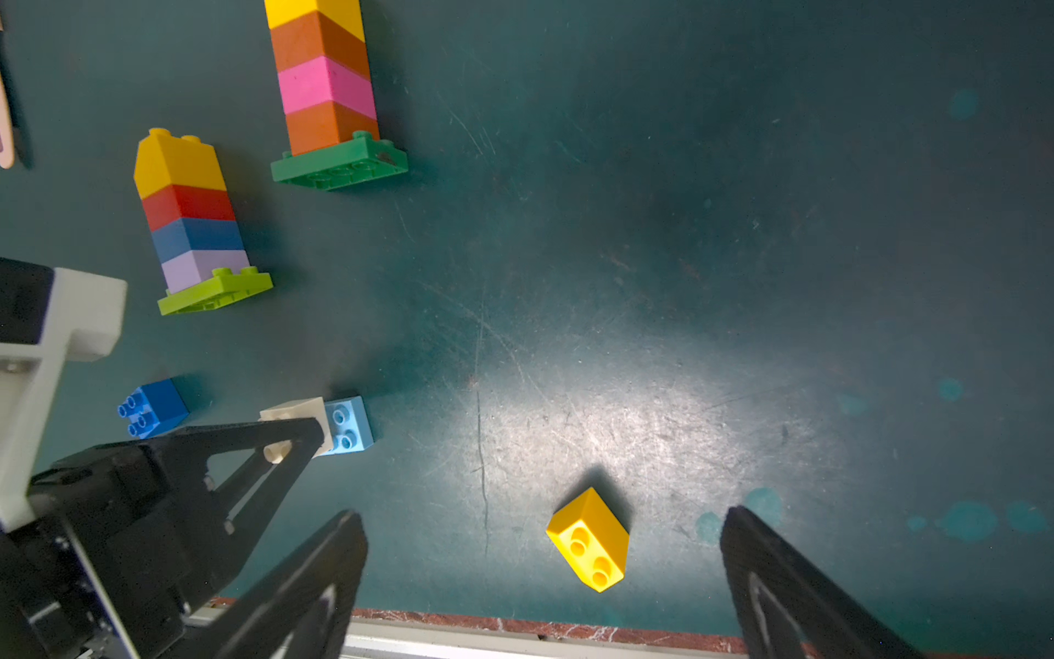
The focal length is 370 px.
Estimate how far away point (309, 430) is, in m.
0.215
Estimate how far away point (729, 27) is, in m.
0.158
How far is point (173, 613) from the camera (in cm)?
13.9
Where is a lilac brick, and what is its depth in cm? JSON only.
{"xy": [192, 266], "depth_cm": 22.8}
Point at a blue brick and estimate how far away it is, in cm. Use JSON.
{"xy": [188, 234], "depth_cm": 22.6}
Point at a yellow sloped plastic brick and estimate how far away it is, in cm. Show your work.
Position in the image: (587, 534)
Edges: (568, 561), (620, 523)
Span in pixels = √((620 − 568)² + (561 − 523)²) = 64 px
True span ≈ 3.3 cm
Distance from the camera = focal length × true span ÷ span in pixels = 370 × 3.3 ÷ 64 = 19.1 cm
